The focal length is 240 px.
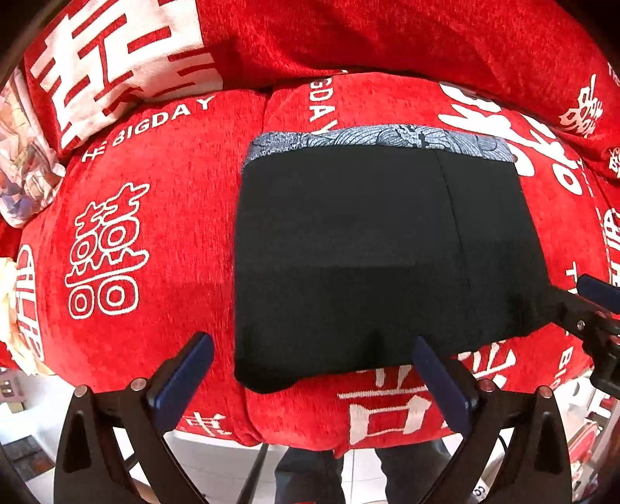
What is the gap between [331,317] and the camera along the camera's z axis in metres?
0.15

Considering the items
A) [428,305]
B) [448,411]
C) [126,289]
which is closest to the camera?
[448,411]

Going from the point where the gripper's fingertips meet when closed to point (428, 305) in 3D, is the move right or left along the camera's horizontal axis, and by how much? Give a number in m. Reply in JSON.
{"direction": "right", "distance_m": 0.076}

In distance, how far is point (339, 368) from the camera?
0.14m

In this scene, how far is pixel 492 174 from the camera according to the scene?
6.24 inches

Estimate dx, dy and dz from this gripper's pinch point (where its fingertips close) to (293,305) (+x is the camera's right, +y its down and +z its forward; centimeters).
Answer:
(-1.2, -0.9, 2.1)

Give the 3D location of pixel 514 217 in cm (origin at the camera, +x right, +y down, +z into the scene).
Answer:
(17.7, -4.1, 15.1)

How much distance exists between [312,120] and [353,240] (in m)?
0.20

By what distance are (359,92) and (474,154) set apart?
0.19m

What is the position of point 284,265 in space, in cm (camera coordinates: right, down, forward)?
(-1.8, 0.1, 15.5)

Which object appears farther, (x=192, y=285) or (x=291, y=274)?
(x=192, y=285)

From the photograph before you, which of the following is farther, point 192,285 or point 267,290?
point 192,285

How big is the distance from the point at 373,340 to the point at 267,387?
0.08 metres

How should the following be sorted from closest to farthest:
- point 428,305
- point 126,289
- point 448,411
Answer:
point 448,411 → point 428,305 → point 126,289

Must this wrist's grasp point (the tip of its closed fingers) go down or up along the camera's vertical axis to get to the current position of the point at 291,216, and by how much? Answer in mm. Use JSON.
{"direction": "up", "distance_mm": 67}

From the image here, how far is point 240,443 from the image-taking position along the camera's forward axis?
0.24 metres

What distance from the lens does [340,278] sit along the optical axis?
0.15 metres

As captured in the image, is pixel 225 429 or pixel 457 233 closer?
pixel 457 233

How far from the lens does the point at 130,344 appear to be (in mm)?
211

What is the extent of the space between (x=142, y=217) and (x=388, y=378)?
1.065ft

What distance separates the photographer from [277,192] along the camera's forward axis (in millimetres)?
164

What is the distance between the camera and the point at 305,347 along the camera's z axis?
5.79 inches

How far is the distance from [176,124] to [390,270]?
348 mm

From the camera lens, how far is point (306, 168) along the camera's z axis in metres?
0.16

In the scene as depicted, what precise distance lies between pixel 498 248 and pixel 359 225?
0.378 ft

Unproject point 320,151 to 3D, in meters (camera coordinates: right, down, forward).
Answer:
(0.006, -0.085, 0.166)

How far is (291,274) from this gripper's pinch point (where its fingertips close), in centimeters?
3.9
